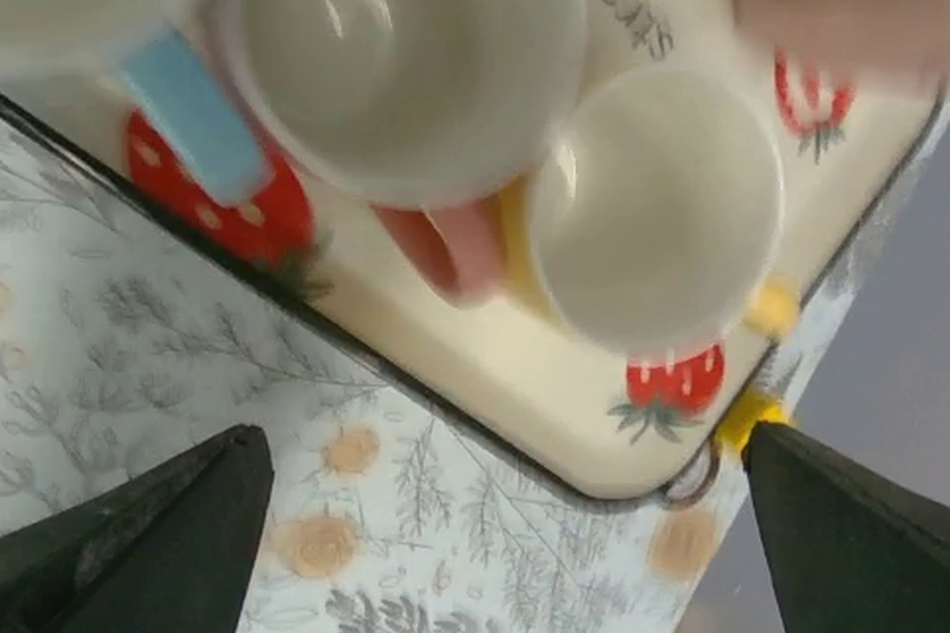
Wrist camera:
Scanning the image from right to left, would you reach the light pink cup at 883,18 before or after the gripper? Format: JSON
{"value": "before"}
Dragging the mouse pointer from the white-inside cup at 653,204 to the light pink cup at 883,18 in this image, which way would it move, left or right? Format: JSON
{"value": "right"}
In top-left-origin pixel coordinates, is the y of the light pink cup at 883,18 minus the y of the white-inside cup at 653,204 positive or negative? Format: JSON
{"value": "negative"}
